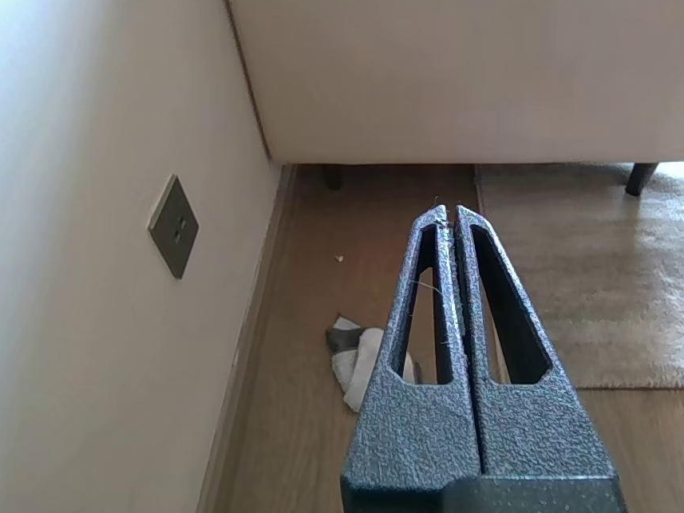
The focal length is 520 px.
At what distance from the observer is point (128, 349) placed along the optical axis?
50.9 cm

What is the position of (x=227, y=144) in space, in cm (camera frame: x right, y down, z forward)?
(-16.1, -15.9, 76.8)

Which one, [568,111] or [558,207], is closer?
[568,111]

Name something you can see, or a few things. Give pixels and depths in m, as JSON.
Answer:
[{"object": "cloth", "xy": [361, 357], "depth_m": 0.818}]

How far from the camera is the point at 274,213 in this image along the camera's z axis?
102.1 centimetres

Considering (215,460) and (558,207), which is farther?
(558,207)

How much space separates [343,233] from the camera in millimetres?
1061

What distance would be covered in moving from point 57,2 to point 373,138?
57.7 centimetres

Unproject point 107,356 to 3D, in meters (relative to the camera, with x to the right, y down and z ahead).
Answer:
(-0.199, 0.086, 0.474)

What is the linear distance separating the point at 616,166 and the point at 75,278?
1.080 m

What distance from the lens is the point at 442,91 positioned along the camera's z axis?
837 millimetres

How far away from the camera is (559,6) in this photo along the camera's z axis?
2.341ft

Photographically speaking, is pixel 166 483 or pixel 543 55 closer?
pixel 166 483

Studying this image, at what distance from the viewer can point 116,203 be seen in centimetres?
48.8

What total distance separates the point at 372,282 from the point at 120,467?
56.0 centimetres

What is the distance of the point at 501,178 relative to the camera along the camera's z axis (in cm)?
110.7

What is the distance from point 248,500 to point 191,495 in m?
0.117

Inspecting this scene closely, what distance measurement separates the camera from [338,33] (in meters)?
0.782
